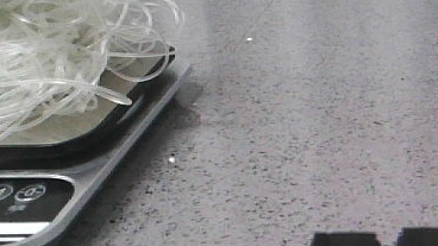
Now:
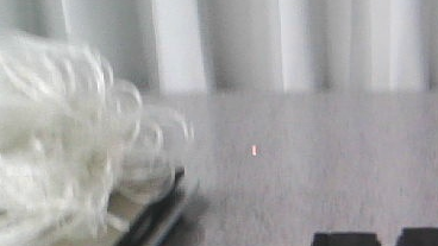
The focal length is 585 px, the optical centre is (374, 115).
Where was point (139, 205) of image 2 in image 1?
[131, 82]
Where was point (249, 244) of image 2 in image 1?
[245, 125]
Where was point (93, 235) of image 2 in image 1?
[83, 112]
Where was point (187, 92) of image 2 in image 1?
out of view
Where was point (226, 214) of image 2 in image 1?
[221, 97]
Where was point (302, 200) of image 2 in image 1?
[300, 84]
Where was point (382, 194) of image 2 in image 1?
[383, 79]
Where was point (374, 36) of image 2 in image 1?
out of view
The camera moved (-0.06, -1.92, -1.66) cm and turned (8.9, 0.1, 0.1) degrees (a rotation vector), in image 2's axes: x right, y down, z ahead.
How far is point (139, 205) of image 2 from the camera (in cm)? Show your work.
In image 1: (131, 82)
Lens distortion: small
With the camera's turn undone = (131, 82) rotated by (-8.9, -0.1, -0.1) degrees = (129, 174)
Shift in y = 174 - 205 = -31 px
Pixels from centre = 174 - 115 = 59 px
Depth = (focal length * move down - pixels from centre * move ahead) / shift = (585 * (-1.92) - 59 * (-1.66)) / (-31) = (-1123.2 - (-97.94)) / (-31) = -1025.26 / (-31) = 33.1 cm
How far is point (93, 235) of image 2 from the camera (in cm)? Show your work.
In image 1: (83, 112)
Lens distortion: small
With the camera's turn undone = (83, 112) rotated by (-8.9, -0.1, -0.1) degrees = (78, 204)
Shift in y = 204 - 235 = -31 px
Pixels from centre = 204 - 115 = 89 px
Depth = (focal length * move down - pixels from centre * move ahead) / shift = (585 * (-1.92) - 89 * (-1.66)) / (-31) = (-1123.2 - (-147.74)) / (-31) = -975.46 / (-31) = 31.5 cm
